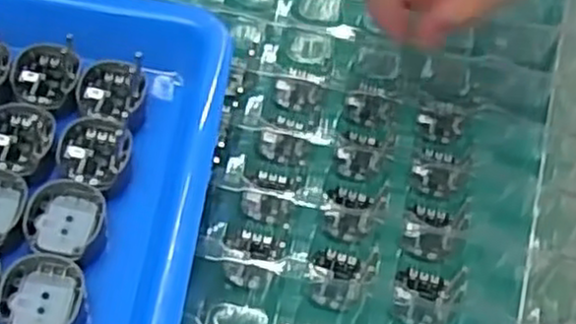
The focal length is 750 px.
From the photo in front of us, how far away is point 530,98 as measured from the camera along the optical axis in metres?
0.344

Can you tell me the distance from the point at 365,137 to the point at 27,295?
163 millimetres

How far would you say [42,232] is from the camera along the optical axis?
0.238 metres

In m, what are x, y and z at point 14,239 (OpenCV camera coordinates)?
(-0.088, 0.025, 0.233)

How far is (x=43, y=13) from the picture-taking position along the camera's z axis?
0.288 meters

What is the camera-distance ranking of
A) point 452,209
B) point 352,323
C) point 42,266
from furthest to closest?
point 452,209
point 352,323
point 42,266

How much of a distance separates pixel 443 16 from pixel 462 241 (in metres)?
0.088

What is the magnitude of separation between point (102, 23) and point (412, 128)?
0.138 metres

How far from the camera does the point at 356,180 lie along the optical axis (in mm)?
311

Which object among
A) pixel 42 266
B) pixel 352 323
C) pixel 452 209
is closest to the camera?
pixel 42 266

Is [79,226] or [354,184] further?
[354,184]

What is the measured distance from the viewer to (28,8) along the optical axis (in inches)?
11.30

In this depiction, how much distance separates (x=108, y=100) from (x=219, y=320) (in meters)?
0.091

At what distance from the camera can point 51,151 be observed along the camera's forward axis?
0.257 meters

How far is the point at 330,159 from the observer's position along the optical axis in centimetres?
31.3

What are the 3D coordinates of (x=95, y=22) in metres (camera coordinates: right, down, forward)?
(-0.075, -0.054, 0.289)

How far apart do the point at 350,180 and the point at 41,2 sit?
0.142 metres

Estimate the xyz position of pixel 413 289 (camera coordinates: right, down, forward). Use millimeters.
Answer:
(47, 48, 282)

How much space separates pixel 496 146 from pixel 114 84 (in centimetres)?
16.2

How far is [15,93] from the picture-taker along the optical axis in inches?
10.61

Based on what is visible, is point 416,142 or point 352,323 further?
point 416,142

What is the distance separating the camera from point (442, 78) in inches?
13.82
